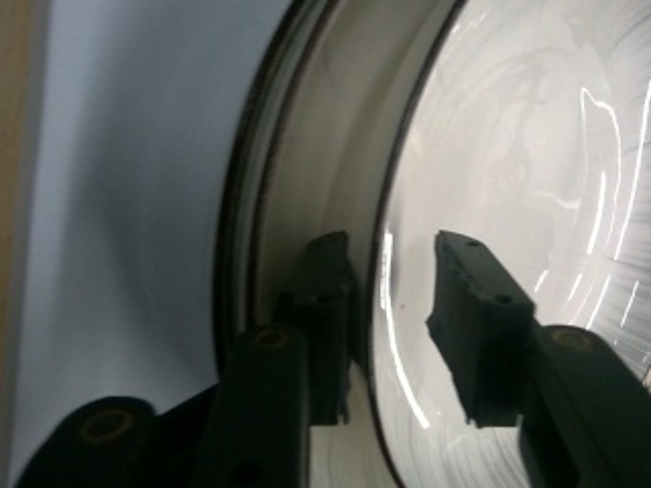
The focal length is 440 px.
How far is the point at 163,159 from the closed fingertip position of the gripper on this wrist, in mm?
58

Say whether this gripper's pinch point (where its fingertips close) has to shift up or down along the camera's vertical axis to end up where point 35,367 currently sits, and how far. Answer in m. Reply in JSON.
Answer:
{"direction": "down", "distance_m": 0.020}

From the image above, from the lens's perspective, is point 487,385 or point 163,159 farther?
point 163,159

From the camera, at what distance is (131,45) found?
0.09 meters

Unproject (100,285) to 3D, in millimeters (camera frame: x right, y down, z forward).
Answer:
(-48, 9, 98)

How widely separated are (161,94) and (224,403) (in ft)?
0.22

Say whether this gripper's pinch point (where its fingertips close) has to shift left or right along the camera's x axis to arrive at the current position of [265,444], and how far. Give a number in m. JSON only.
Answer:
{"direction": "left", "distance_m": 0.023}

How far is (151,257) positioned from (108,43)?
0.04 meters

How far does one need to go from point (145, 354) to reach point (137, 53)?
6.7 cm

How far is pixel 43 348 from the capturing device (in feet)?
0.32

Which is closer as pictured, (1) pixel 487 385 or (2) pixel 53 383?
(1) pixel 487 385

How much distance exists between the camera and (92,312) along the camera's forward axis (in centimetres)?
9.9

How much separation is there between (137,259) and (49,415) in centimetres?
3.8

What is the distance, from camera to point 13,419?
98 millimetres

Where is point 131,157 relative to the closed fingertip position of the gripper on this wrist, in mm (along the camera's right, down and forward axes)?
(-56, -24, -18)

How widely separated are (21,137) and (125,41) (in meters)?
0.03

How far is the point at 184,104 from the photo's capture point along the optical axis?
0.324ft

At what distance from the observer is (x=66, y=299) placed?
0.10 metres

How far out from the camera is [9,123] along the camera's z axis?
0.287 feet

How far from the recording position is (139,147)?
0.310 feet

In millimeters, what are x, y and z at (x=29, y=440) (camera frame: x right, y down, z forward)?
(-64, 42, 99)

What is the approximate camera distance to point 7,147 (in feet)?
0.29

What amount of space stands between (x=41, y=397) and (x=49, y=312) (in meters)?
0.02

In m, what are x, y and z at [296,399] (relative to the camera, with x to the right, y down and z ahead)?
(-0.004, 0.020, 0.058)
